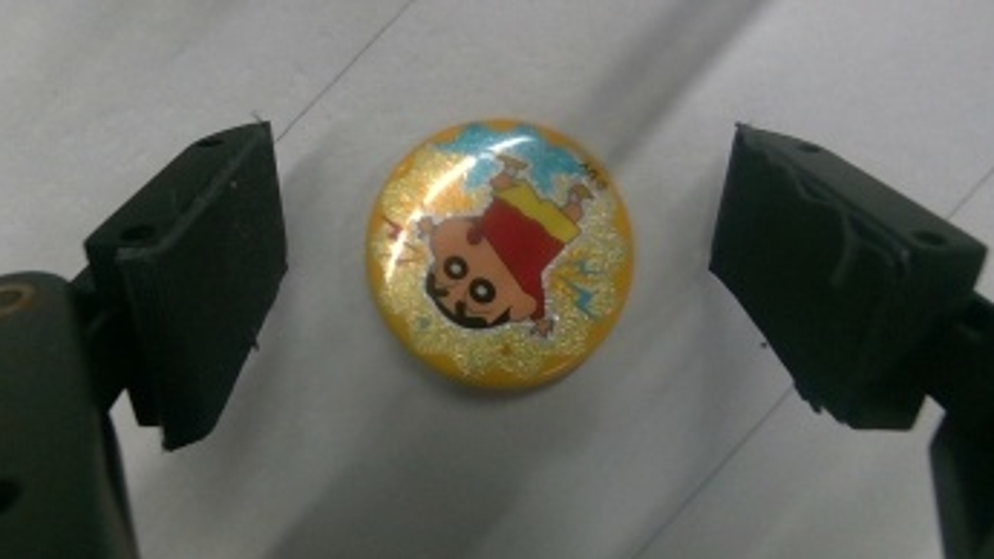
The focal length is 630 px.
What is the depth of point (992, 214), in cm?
10.7
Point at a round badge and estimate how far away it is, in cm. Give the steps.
Location: (497, 252)
Edges: (498, 122), (498, 387)
Apparent size = 387 - 122 = 265 px
Physical size ≈ 4.3 cm
Depth = focal length × physical size / apparent size = 630 × 4.3 / 265 = 10.2 cm
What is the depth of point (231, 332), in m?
0.082
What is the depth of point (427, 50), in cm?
10.9
